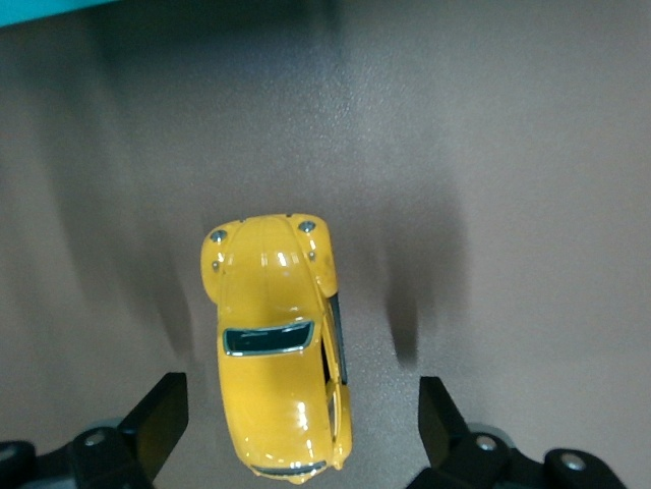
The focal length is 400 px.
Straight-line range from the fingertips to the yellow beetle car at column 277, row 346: 5 cm.
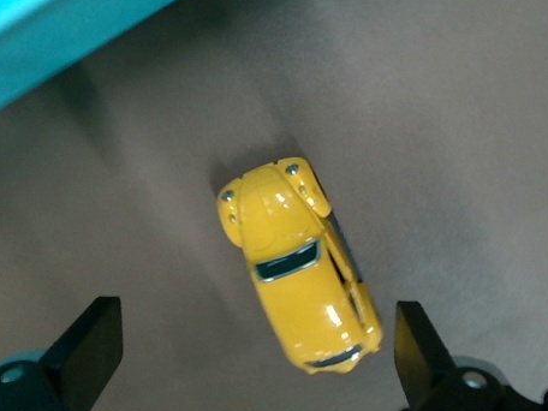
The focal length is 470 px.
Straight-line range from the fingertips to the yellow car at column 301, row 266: 4 cm.
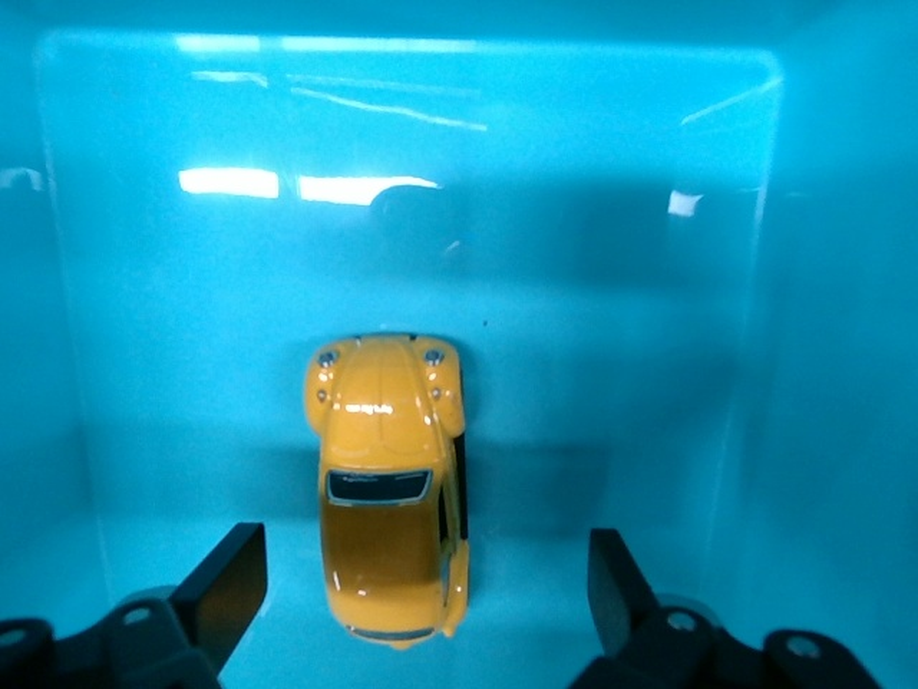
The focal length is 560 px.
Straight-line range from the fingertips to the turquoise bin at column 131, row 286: 13 cm.
